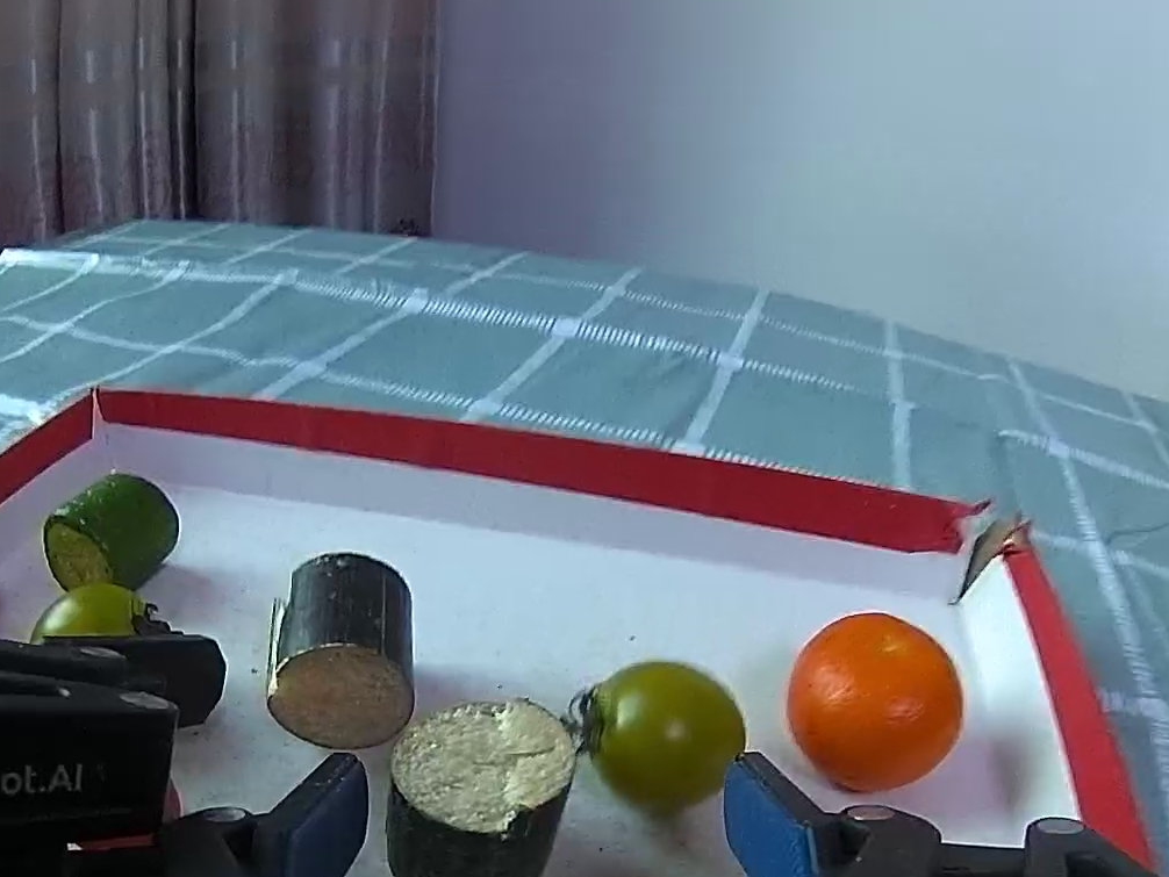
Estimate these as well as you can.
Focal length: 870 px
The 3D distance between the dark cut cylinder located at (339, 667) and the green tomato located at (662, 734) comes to 7cm.
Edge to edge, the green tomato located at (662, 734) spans 3cm.
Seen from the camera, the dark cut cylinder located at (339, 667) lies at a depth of 18cm.
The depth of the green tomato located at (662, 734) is 17cm.
